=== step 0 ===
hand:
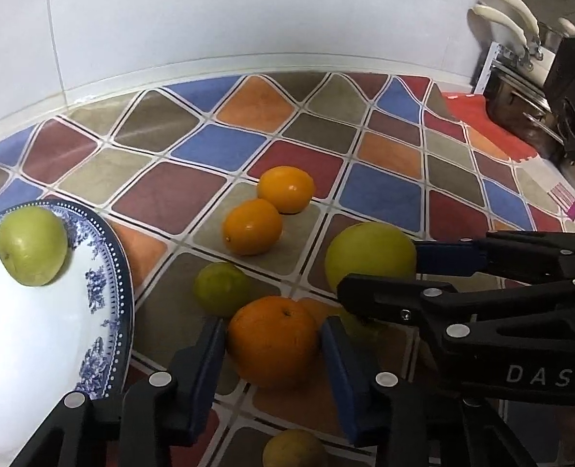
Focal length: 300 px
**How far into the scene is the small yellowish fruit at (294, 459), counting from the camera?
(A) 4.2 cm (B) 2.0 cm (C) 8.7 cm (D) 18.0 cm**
(C) 8.7 cm

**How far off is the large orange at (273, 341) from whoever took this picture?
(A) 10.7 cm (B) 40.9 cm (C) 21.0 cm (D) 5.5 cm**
(A) 10.7 cm

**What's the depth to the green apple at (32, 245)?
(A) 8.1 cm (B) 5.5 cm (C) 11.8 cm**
(C) 11.8 cm

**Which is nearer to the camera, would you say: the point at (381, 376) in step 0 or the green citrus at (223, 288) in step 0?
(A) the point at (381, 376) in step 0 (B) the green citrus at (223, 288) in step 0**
(A) the point at (381, 376) in step 0

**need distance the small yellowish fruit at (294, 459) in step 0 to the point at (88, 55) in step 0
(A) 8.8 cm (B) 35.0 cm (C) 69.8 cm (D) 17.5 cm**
(B) 35.0 cm

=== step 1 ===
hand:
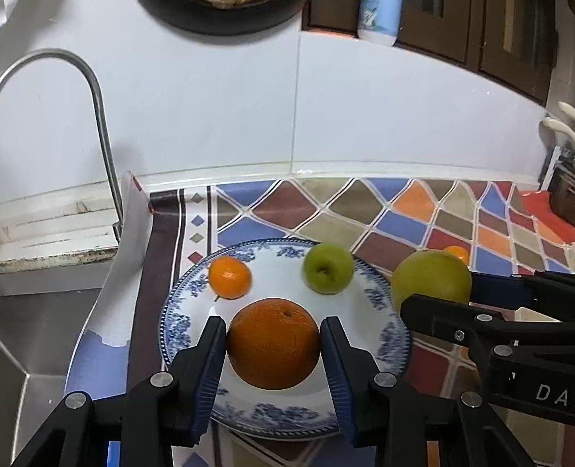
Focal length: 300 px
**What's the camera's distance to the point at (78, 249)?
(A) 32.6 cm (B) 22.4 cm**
(A) 32.6 cm

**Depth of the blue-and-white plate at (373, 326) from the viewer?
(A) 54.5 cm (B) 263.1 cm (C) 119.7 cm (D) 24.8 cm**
(D) 24.8 cm

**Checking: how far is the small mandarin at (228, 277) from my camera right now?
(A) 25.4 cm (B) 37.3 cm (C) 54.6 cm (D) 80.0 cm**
(A) 25.4 cm

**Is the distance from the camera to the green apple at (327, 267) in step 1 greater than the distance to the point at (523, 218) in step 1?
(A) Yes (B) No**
(B) No

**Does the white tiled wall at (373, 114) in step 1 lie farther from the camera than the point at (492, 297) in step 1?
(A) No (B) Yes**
(B) Yes

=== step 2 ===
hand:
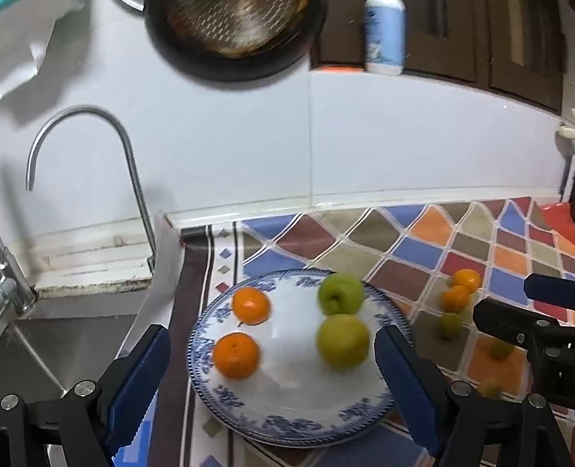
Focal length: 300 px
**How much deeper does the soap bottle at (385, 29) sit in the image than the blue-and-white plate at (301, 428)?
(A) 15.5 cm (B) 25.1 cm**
(A) 15.5 cm

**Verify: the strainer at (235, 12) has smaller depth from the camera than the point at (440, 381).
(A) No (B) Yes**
(A) No

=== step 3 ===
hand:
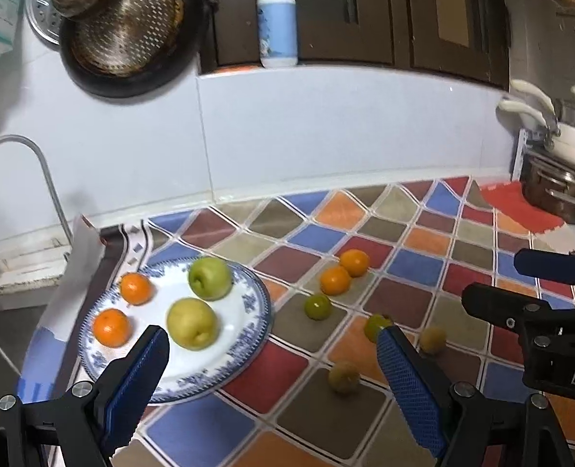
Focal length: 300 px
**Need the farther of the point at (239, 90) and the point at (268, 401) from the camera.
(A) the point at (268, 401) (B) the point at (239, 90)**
(B) the point at (239, 90)

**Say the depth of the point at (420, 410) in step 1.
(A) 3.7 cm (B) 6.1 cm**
(B) 6.1 cm

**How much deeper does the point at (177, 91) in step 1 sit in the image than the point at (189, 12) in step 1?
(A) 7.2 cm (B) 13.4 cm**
(A) 7.2 cm

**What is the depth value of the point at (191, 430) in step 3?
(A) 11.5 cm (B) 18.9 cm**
(B) 18.9 cm

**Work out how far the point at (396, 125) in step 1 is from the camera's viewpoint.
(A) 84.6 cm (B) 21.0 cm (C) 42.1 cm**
(C) 42.1 cm

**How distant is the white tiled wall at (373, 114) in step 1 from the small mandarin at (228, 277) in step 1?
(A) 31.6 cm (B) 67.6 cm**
(A) 31.6 cm

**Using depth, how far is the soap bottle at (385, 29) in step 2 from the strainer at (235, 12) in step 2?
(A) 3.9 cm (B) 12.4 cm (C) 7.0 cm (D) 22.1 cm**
(D) 22.1 cm

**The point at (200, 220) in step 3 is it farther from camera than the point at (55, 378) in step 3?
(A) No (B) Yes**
(B) Yes

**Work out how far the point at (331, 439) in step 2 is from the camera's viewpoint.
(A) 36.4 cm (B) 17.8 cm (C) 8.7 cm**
(B) 17.8 cm

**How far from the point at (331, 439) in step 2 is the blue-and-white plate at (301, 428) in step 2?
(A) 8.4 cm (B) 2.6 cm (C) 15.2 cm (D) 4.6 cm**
(B) 2.6 cm

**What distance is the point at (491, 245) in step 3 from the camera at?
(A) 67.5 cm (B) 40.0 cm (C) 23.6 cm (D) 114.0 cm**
(B) 40.0 cm

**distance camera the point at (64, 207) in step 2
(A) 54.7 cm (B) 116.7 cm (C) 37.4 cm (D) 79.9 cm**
(C) 37.4 cm

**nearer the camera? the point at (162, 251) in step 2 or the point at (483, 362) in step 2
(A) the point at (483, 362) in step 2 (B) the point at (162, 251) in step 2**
(A) the point at (483, 362) in step 2

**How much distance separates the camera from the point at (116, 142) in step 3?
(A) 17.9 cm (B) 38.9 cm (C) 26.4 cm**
(B) 38.9 cm

